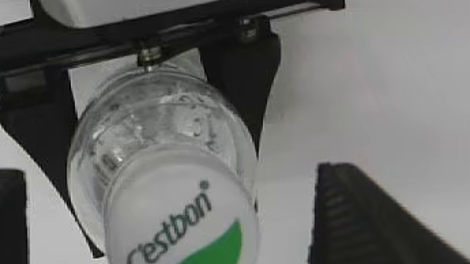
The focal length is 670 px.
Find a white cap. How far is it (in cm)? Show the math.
Location: (183, 232)
Edges: (106, 230), (258, 230)
Apparent size = 258 - 106 = 152 px
Actual size ~ 3.1 cm
Depth = focal length * actual size / apparent size = 670 * 3.1 / 152 = 13.7 cm
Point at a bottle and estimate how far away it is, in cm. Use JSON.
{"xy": [161, 153], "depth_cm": 14.1}
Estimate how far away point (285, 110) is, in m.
0.312
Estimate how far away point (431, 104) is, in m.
0.315
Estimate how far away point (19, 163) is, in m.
0.305
